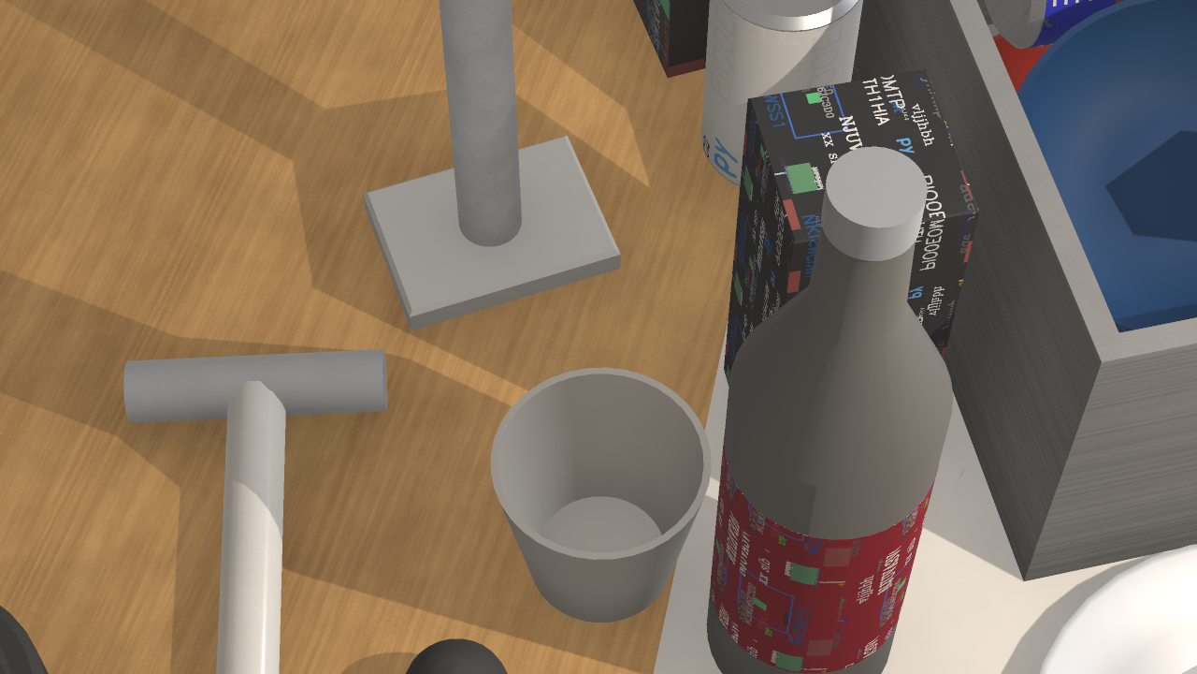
### Depth to the cup at [600, 488], please. [cm]
93.5 cm

### distance from camera to the hammer at [253, 464] (cm)?
92.3 cm

### Looking at this photo, what's the depth of the surface at [1107, 280] (cm)?
93.0 cm

### Which is nearer to the camera, would you say: the surface at [1041, 142] or the bottle at [831, 444]?
the bottle at [831, 444]

### From where this photo was taken, how far away is the surface at [228, 470] (cm)?
92.7 cm

